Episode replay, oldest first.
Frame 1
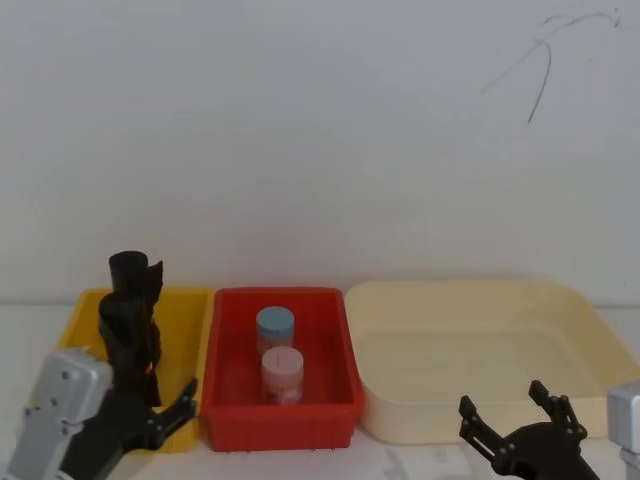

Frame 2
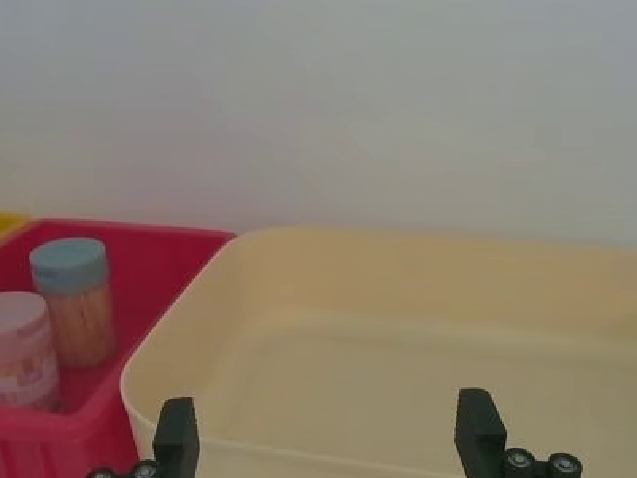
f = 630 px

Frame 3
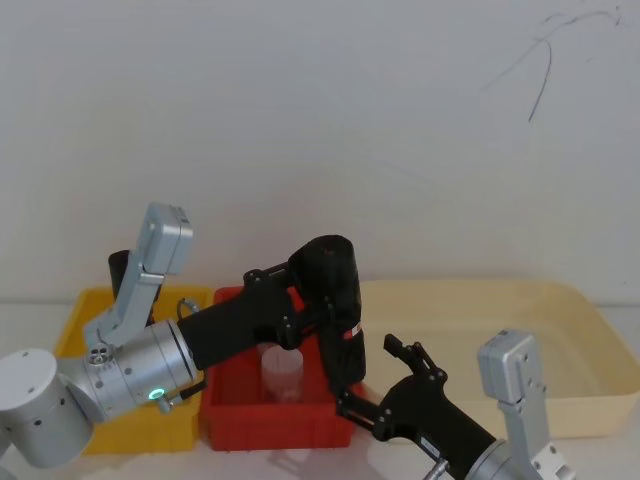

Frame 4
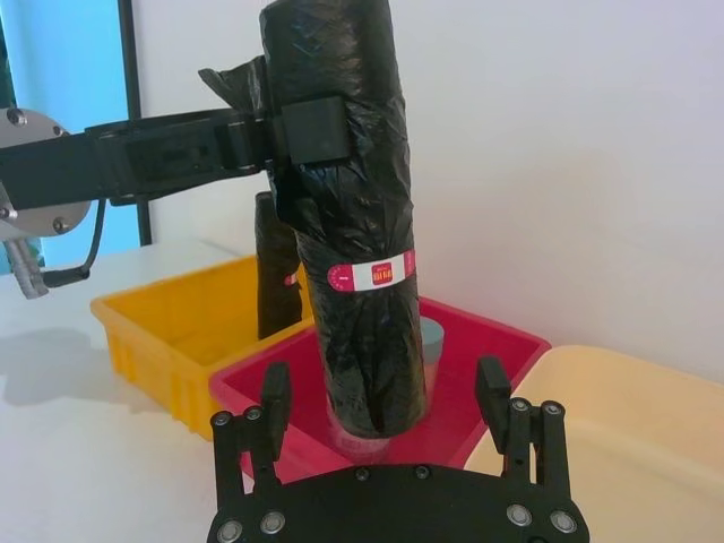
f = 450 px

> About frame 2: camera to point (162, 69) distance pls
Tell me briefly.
Close to 20 inches.
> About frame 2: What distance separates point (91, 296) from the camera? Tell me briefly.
Approximately 16 inches.
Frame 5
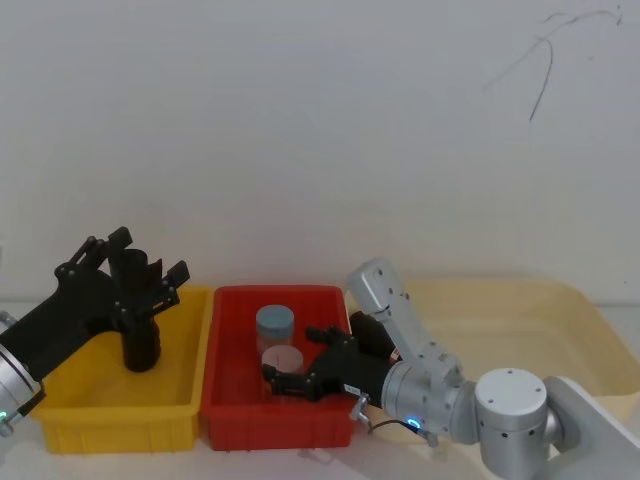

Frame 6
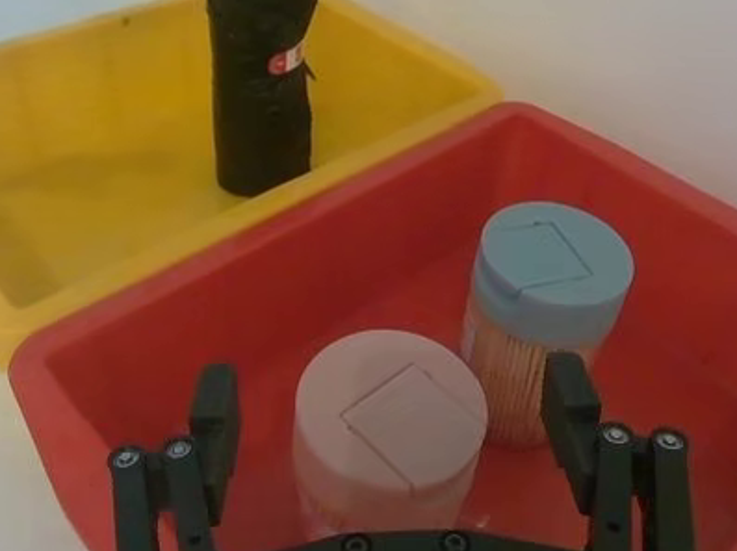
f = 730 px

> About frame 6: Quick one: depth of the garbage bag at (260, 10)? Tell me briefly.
The depth is 12 inches.
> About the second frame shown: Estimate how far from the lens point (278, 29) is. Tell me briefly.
Maybe 19 inches.
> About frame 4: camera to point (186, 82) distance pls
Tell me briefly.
28 inches, roughly.
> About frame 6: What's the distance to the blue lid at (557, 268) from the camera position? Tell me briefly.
Around 9 inches.
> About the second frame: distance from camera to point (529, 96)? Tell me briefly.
18 inches or so.
